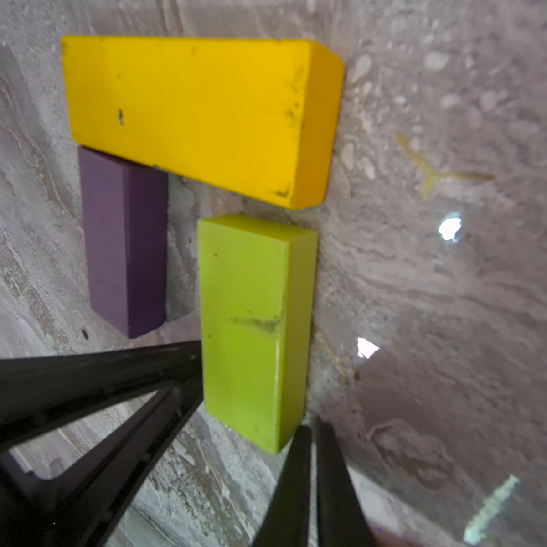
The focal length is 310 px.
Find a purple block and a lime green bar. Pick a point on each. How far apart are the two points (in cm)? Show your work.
Purple block: at (123, 187), depth: about 9.5 cm
Lime green bar: at (257, 257), depth: about 7.4 cm
Gap across the image: about 5.0 cm
Depth gap = 9.5 - 7.4 = 2.1 cm
Distance = sqrt(gap across the image^2 + depth gap^2) = sqrt(5.0^2 + 2.1^2) = 5.4 cm
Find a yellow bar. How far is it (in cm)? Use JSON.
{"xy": [217, 110], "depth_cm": 6.9}
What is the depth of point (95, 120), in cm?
9.4
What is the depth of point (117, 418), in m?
0.177
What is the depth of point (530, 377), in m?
0.064
